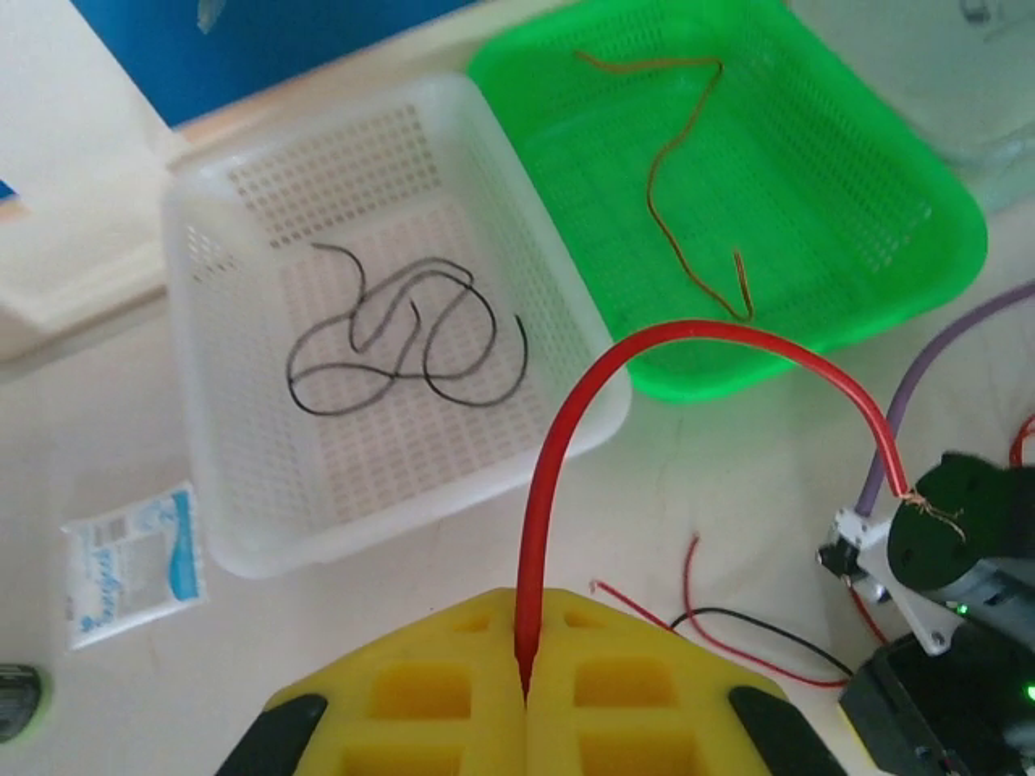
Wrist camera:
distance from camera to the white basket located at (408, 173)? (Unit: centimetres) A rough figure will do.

56cm

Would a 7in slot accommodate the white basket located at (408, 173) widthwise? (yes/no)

No

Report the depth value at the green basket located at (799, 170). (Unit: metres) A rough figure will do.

0.53m

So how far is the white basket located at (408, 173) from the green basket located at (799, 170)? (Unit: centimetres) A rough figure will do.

33cm

